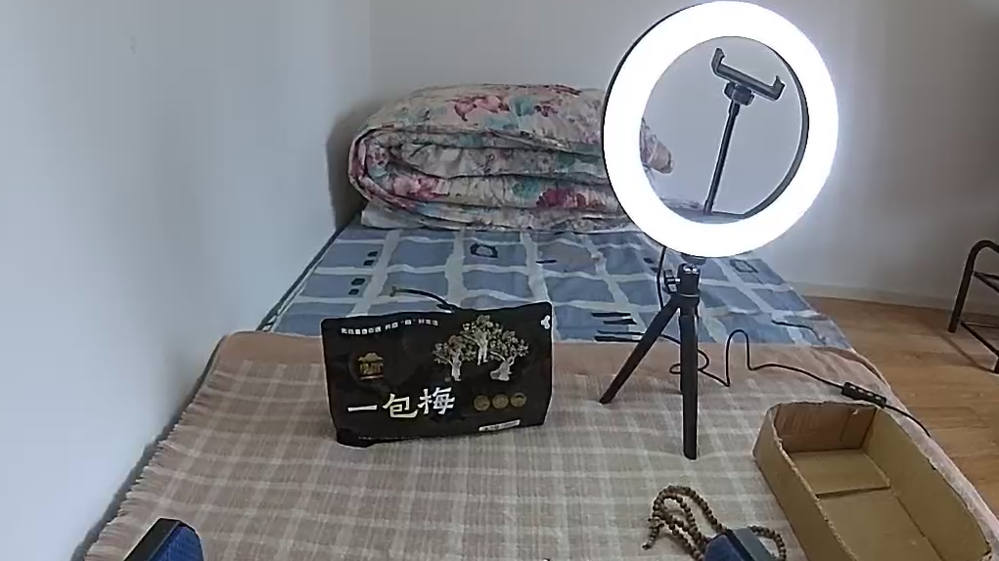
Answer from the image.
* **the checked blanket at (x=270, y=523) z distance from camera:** 52.3cm
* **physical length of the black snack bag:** 23.9cm
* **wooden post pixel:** No wooden post in this image
